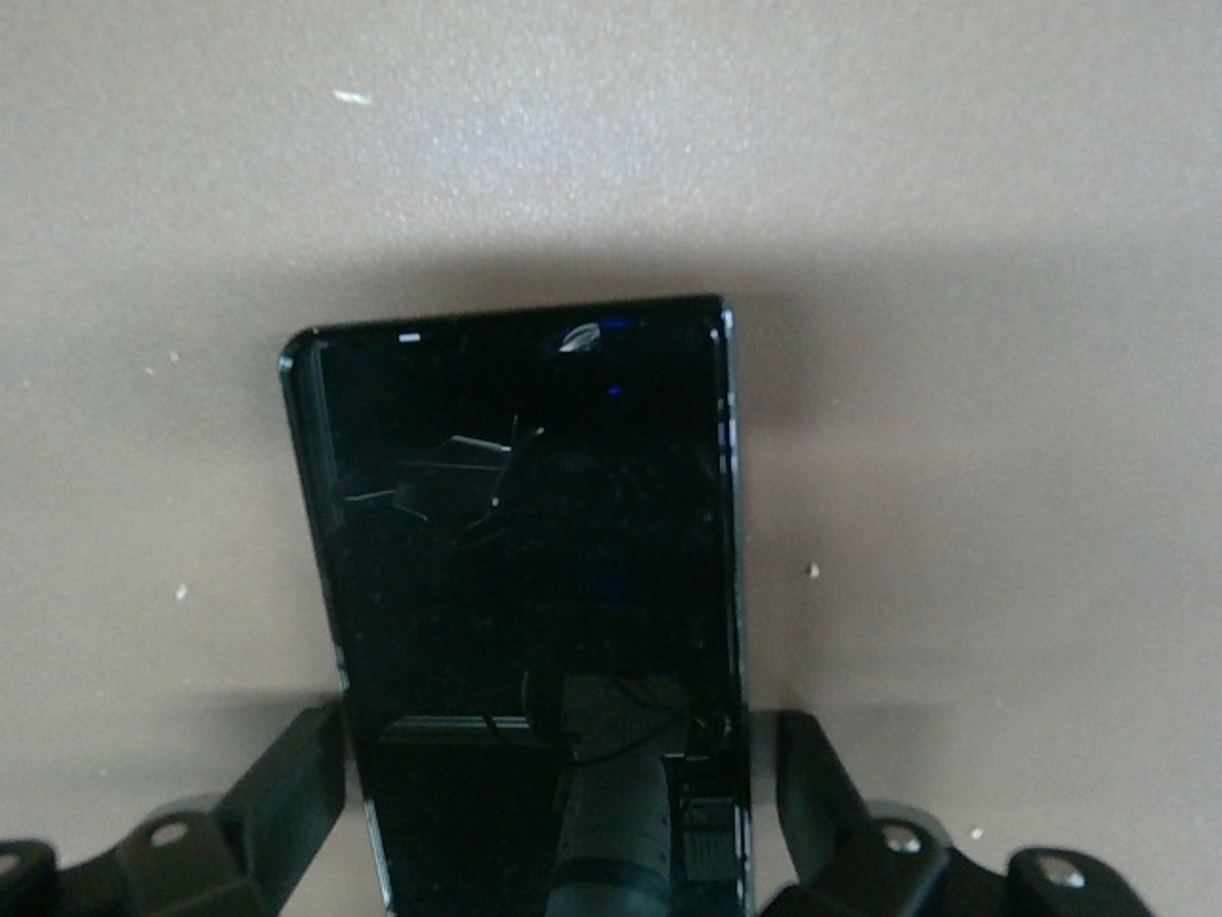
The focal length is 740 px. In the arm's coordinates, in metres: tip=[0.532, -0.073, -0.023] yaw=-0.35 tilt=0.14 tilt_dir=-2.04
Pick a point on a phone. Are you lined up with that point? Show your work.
Phone: at (520, 486)
Where the gripper would land: (567, 730)
Gap right in the image ≈ -0.003 m
Gap up in the image ≈ 0.067 m
Image right, in the arm's axes = (cos(yaw), sin(yaw)) = (cos(-0.35), sin(-0.35)) = (0.939, -0.343)
Image up, in the arm's axes = (-sin(yaw), cos(yaw)) = (0.343, 0.939)
Move = gap right * image right + gap up * image up = -0.003 * (0.939, -0.343) + 0.067 * (0.343, 0.939) = (0.020, 0.064) m
Target = tip + move = (0.532, -0.073) + (0.020, 0.064) = (0.552, -0.009) m
Distance to move = sqrt(0.020^2 + 0.064^2) = 0.067 m
Lined up (within 0.02 m)? 0.067 >= 0.02, so no
